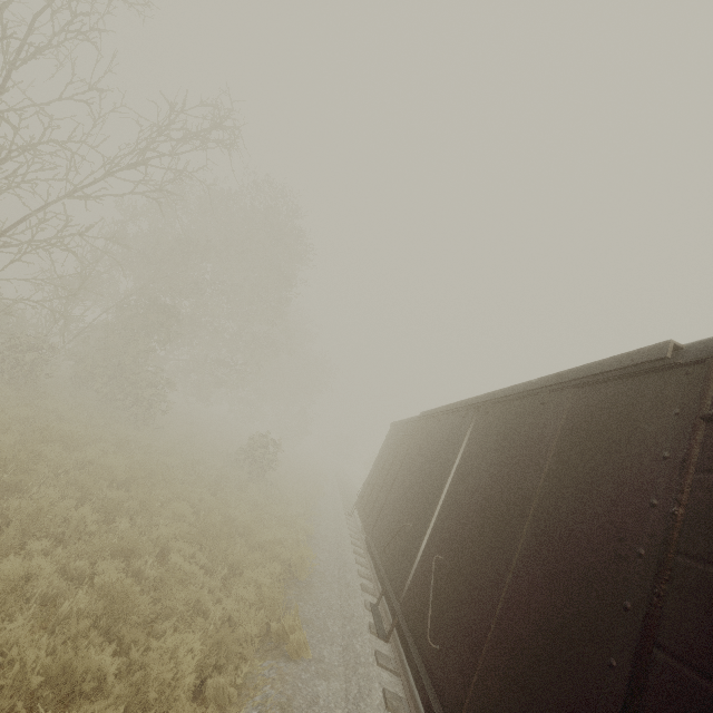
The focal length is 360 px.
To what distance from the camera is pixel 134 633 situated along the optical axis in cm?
453

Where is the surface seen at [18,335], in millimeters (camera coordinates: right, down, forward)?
(-12745, -777, 13438)

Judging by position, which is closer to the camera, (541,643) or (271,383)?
(541,643)

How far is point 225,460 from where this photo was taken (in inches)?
717

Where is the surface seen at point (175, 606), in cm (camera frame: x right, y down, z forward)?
(-286, 395, 563)

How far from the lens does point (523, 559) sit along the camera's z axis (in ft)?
10.9

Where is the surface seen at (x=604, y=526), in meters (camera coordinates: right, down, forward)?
(1.85, 1.27, 2.66)

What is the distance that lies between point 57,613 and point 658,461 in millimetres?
6641

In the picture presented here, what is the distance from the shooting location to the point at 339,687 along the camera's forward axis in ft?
17.4

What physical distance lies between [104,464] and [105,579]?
5.24 m

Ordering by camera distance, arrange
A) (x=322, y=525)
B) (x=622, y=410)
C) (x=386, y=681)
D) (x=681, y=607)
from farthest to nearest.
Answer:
(x=322, y=525)
(x=386, y=681)
(x=622, y=410)
(x=681, y=607)

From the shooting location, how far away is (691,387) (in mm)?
2525

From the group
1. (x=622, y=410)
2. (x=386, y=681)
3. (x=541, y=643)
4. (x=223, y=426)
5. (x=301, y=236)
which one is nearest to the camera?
(x=541, y=643)

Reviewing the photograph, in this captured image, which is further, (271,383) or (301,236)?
(271,383)

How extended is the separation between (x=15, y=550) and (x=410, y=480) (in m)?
6.91

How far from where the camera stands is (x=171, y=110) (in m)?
10.8

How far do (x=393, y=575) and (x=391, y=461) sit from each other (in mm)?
5211

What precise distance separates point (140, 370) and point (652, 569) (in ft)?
61.8

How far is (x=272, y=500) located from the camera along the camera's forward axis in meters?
15.1

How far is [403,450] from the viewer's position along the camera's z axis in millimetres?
10516

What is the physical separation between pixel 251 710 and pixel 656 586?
5.03 meters

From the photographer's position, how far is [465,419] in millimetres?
6633

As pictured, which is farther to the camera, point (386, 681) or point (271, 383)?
point (271, 383)
